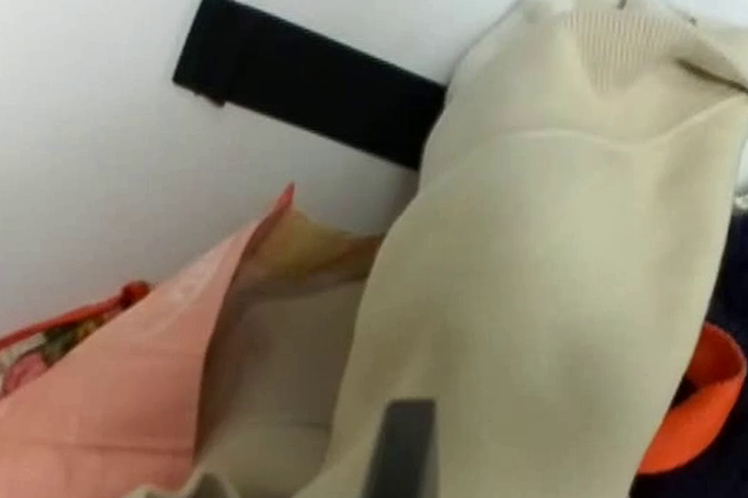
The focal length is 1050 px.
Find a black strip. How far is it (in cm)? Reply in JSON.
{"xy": [260, 63], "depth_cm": 38.1}
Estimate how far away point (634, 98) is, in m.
0.329
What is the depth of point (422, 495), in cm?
13.0
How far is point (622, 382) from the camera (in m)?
0.267
